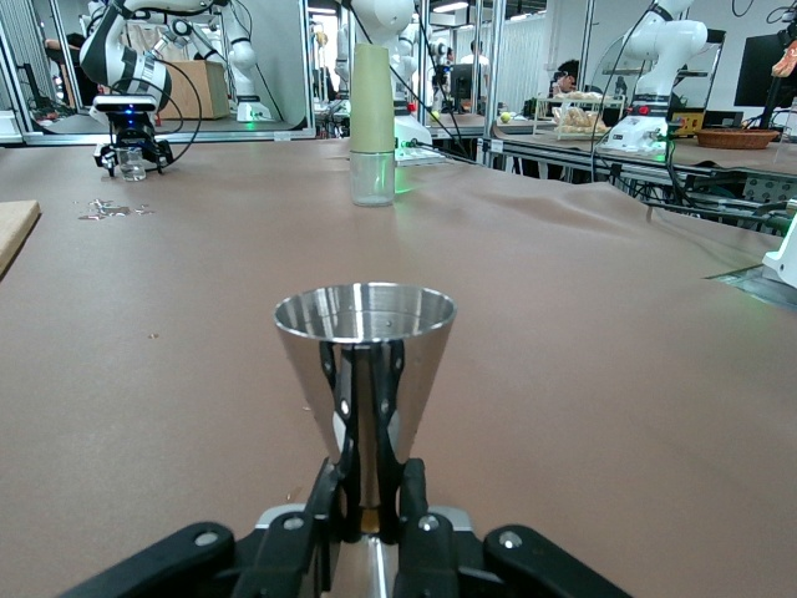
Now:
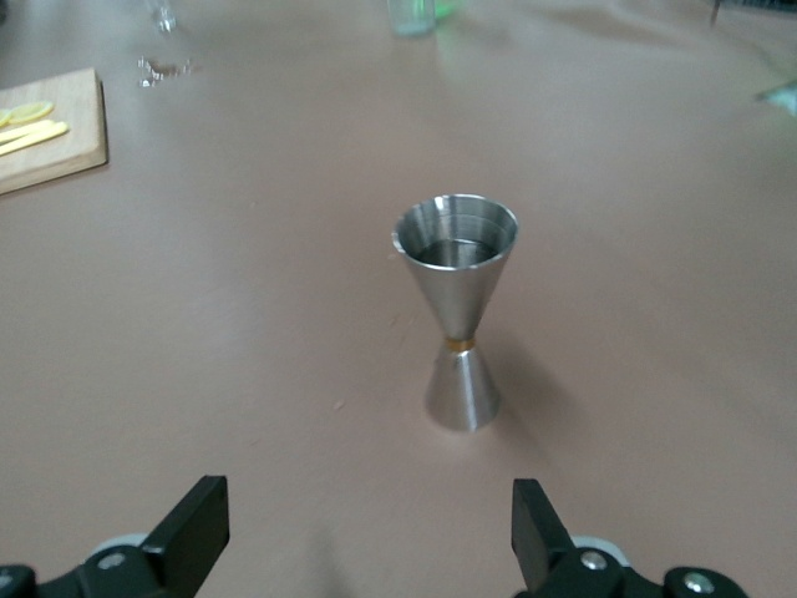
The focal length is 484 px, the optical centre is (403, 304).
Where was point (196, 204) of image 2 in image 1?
[83, 330]
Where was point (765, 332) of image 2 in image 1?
out of view
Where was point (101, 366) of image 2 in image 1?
out of view
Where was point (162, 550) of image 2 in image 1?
on the gripper
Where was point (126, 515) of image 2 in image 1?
out of view
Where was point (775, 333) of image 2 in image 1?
out of view
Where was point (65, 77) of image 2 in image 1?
[2, 204]
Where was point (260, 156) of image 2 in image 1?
[183, 288]
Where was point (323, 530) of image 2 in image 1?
out of view
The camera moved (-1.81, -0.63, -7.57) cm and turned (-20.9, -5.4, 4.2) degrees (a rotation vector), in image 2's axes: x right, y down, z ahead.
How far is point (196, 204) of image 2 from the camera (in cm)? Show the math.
Same point in image 1: (83, 330)
Lens distortion: small
Without the rotation = (83, 330) rotated by (20.9, 5.4, -4.2) degrees = (131, 174)
Disparity in x = 131 − 196 = -65 px
Pixels from centre = 131 − 403 = -272 px
Depth = (focal length × move right − pixels from centre × move ahead) ÷ disparity = (484 × (-1.81) − (-272) × (-7.57)) ÷ (-65) = (-876.04 − 2059.04) ÷ (-65) = -2935.08 ÷ (-65) = 45.2 cm
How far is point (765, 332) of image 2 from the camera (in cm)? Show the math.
Same point in image 1: out of view, so can't triangulate
Depth by eye ≈ 27.2 cm
